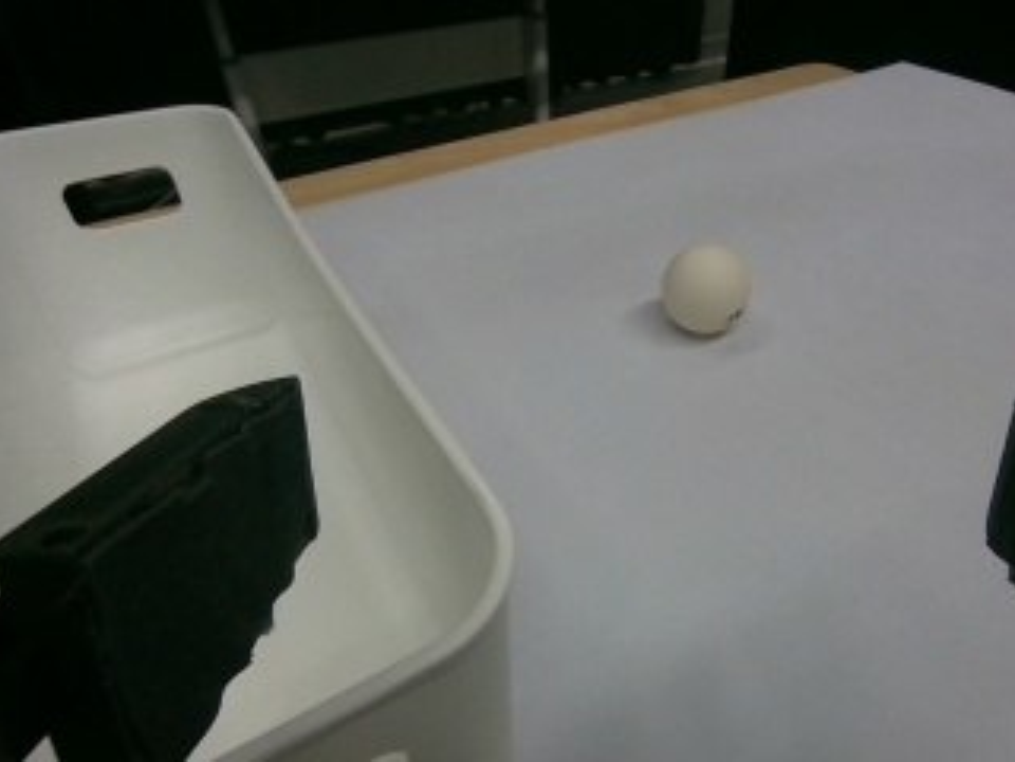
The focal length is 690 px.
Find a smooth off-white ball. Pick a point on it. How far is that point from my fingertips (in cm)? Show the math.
Where the fingertips would meet: pixel (645, 427), depth ≈ 11.4 cm
Smooth off-white ball: pixel (705, 277), depth ≈ 29.9 cm
Ahead = object depth - fingertip depth = 29.9 - 11.4 = 18.5 cm
Right of the fingertips ≈ 4.2 cm
Down from the fingertips ≈ -5.2 cm
Distance = √(ahead² + right² + down²) = √(18.5² + 4.2² + (-5.2)²) = 19.7 cm
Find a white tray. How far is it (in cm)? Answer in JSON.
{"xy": [90, 325], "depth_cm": 29.5}
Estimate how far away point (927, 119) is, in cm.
54.5
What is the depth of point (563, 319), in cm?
33.0
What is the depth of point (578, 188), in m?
0.441
